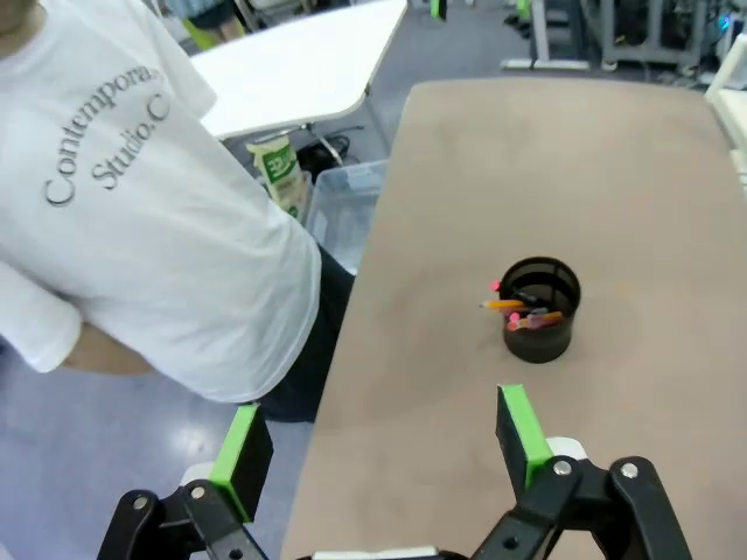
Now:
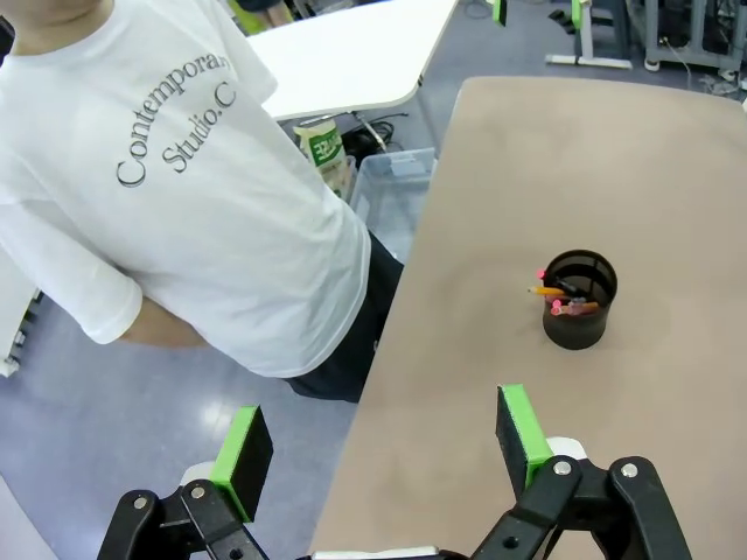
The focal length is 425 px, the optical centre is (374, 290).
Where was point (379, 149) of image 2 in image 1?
[335, 164]
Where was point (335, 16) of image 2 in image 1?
[285, 29]
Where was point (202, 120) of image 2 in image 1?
[134, 135]
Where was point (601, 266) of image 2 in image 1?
[562, 273]
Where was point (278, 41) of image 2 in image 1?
[228, 57]
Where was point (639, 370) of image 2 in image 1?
[609, 380]
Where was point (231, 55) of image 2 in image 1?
[168, 68]
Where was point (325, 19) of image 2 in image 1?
[274, 32]
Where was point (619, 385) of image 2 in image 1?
[588, 398]
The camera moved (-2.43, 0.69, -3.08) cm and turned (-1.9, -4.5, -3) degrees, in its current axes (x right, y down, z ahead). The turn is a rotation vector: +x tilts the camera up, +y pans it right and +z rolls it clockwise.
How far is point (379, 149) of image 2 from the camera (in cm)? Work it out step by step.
Match in image 1: (335, 164)
Lens distortion: small
Without the rotation = (335, 164) rotated by (1.9, 4.5, 3) degrees = (375, 148)
Shift in x = 375 - 379 = -4 px, too small to triangulate
Estimated depth ≈ 209.4 cm
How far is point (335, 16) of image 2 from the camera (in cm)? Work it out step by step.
Match in image 1: (285, 29)
Lens distortion: too large to triangulate
Estimated depth ≈ 120.9 cm
